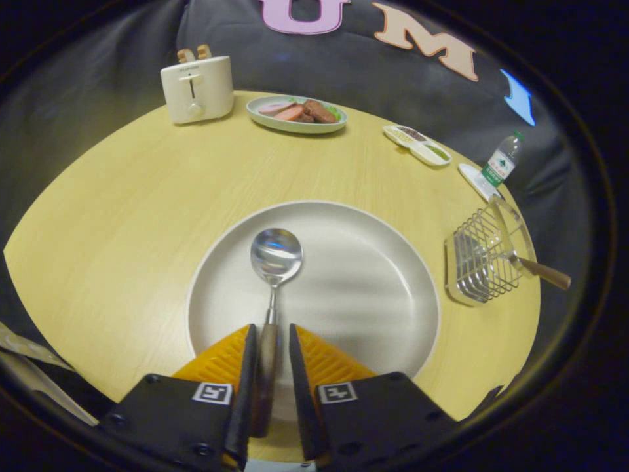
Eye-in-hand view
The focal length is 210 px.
Operator: Checking: how far is pixel (174, 100) from my camera right now?
A) 0.159 metres
B) 0.261 metres
Robot: B) 0.261 metres
Operator: What distance is there between the plate at (378, 263) and pixel (174, 100)?
A) 0.460 metres
B) 0.228 metres
Robot: A) 0.460 metres
Operator: please estimate depth for the plate at (378, 263)
A) 0.207 metres
B) 0.787 metres
C) 0.403 metres
D) 1.535 metres
Robot: A) 0.207 metres
Operator: Say whether pixel (288, 220) is located less than 0.4 metres from the camera that shot this.
A) No
B) Yes
Robot: B) Yes
Operator: depth of pixel (423, 137)
A) 1.219 metres
B) 0.447 metres
C) 0.739 metres
D) 2.013 metres
Robot: B) 0.447 metres
Operator: Depth check: which is nearer the camera, pixel (401, 122) or pixel (189, 386)?
A) pixel (189, 386)
B) pixel (401, 122)
Robot: A) pixel (189, 386)
